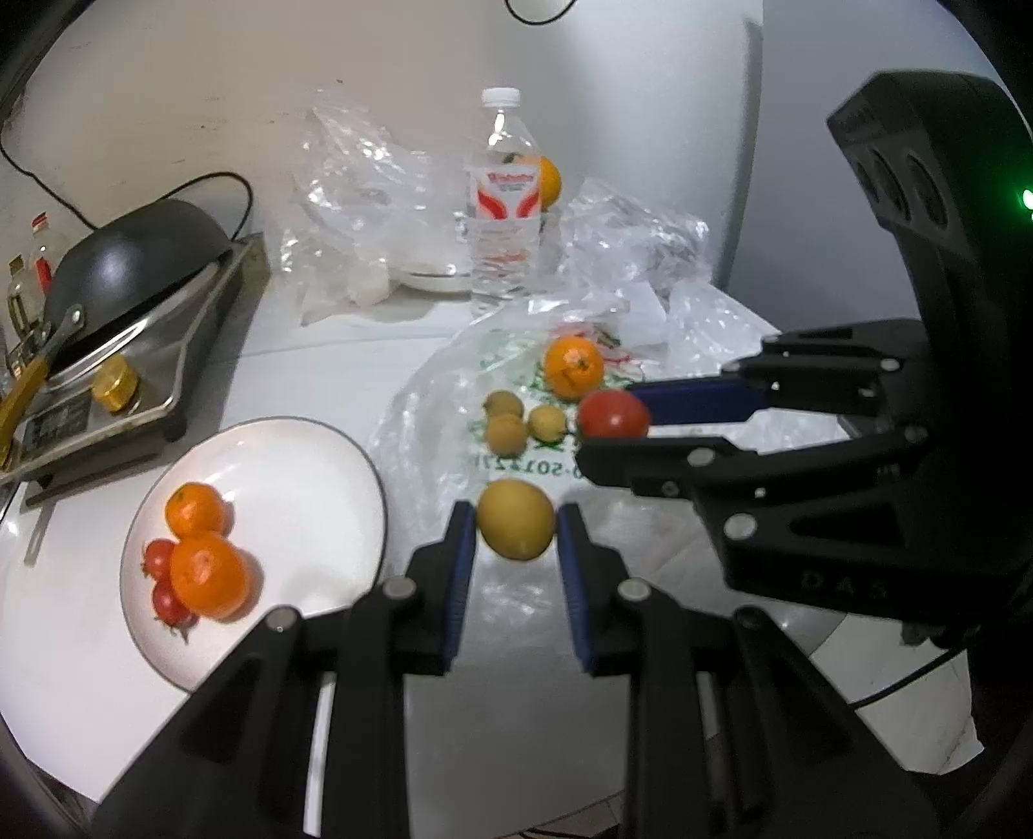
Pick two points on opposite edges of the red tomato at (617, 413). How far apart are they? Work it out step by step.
True span ≈ 2.6 cm
Edge pixels: (578, 413), (649, 413)
Span in the image = 649 - 578 = 71 px
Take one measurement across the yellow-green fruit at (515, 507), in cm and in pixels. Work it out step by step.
True span ≈ 2.5 cm
Edge pixels: (515, 479), (515, 559)
Span in the image = 559 - 479 = 80 px
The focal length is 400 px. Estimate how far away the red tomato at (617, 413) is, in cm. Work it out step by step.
Depth = focal length * true span / span in the image = 400 * 2.6 / 71 = 14.6 cm
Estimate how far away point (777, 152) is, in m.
0.414
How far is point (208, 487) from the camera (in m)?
0.176
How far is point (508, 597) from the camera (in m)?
0.177
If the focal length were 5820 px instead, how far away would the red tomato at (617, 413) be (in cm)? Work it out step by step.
Depth = focal length * true span / span in the image = 5820 * 2.6 / 71 = 213.1 cm
